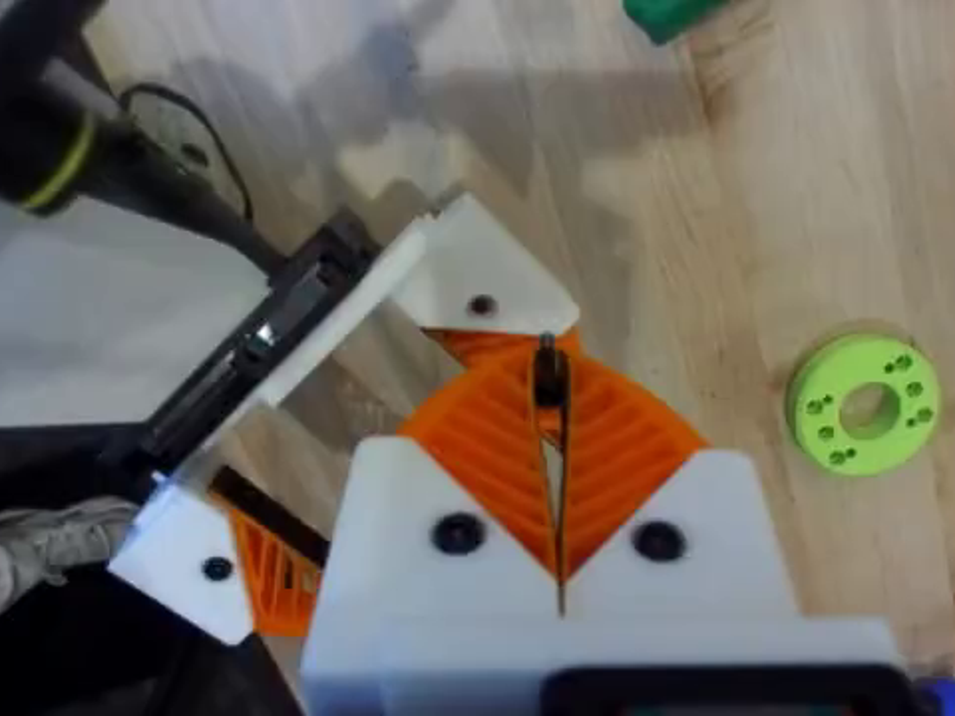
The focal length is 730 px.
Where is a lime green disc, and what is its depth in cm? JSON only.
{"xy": [872, 366], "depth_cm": 42.4}
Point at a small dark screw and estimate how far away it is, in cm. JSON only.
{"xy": [217, 567], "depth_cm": 24.9}
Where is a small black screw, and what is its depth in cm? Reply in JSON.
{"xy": [655, 537], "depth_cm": 13.9}
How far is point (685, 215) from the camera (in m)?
0.408
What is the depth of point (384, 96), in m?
0.376
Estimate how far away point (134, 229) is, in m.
0.160
